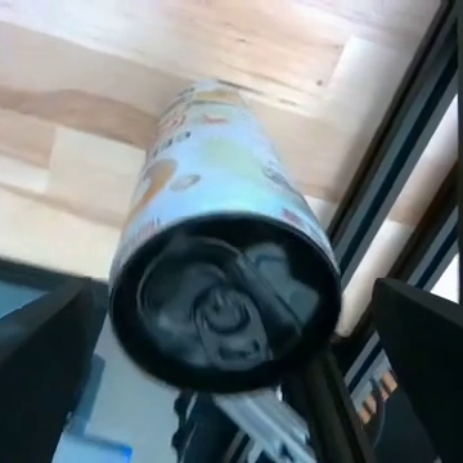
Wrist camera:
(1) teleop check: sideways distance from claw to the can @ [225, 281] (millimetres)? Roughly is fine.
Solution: left by 5 millimetres
